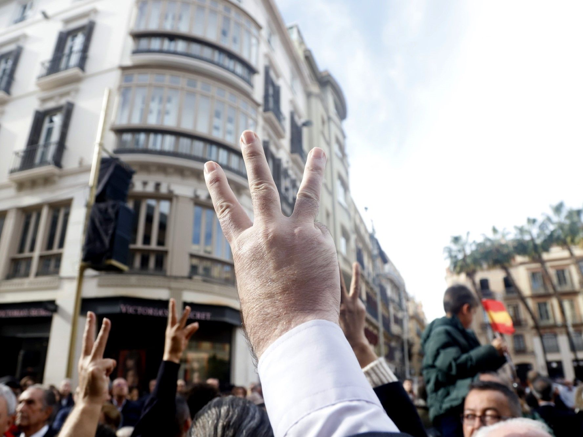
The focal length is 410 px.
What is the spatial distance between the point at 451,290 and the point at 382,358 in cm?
190

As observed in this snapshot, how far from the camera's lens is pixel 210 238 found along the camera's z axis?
13.7 metres

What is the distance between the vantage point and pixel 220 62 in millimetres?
15464

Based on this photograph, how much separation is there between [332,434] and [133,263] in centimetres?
1286

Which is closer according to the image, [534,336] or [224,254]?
[224,254]

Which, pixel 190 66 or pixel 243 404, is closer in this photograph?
pixel 243 404

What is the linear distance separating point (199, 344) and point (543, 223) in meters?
38.3

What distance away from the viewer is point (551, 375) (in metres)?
44.5

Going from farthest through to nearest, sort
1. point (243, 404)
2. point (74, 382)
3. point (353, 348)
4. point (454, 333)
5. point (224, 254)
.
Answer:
point (224, 254) > point (74, 382) > point (454, 333) > point (353, 348) > point (243, 404)

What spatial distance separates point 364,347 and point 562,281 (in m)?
58.1

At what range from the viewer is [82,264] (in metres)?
8.67

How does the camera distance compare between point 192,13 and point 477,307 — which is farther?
point 192,13

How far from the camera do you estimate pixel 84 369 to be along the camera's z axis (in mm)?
2307

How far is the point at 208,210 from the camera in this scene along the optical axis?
13974 millimetres

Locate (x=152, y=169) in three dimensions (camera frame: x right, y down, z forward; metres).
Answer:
(-4.59, -1.63, 13.26)

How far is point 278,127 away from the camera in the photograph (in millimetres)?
18099

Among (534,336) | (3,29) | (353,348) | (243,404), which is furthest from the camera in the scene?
(534,336)

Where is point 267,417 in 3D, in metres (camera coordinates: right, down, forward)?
(-0.09, 0.73, 1.49)

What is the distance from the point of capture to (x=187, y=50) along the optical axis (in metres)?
14.8

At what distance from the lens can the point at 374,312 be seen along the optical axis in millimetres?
33665

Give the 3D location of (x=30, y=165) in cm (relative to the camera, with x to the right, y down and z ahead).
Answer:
(-953, -192, 1451)

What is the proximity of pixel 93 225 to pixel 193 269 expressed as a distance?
371 cm

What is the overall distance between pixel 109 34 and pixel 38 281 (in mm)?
9575
